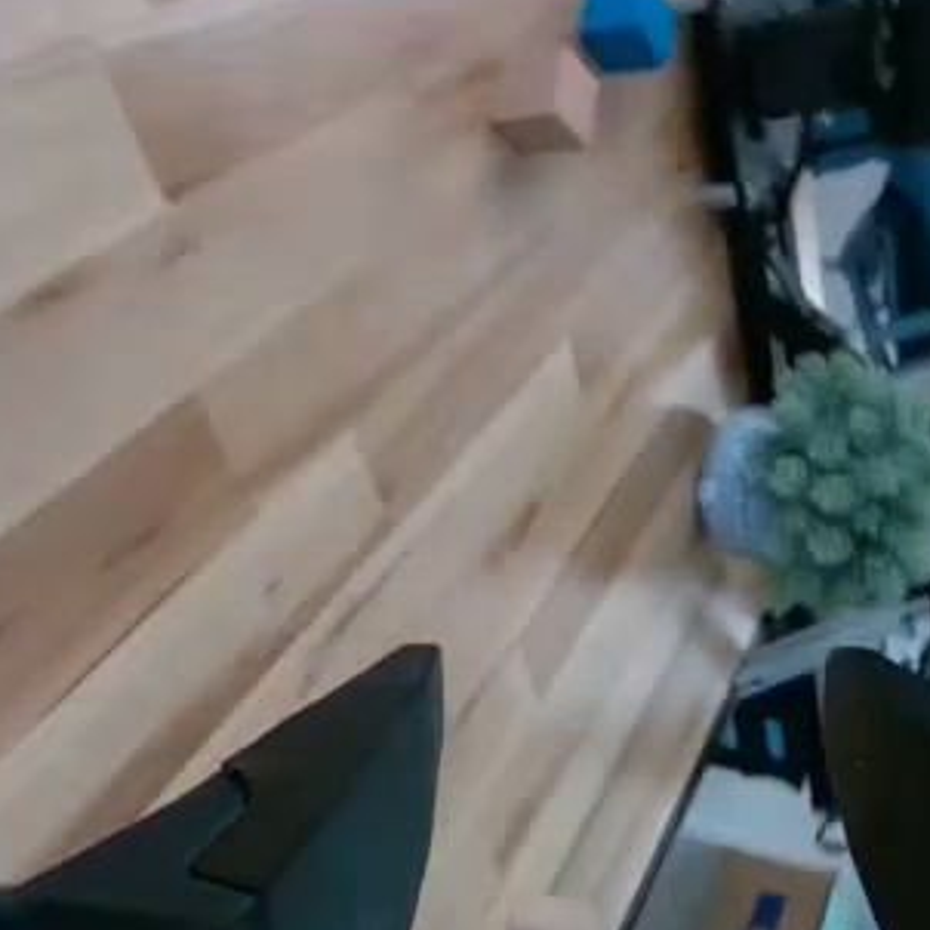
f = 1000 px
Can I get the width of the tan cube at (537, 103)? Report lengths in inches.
1.6in
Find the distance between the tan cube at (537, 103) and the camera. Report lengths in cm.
37.3cm
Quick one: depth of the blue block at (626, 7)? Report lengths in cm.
42.1cm
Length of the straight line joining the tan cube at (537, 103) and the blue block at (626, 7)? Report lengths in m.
0.086m
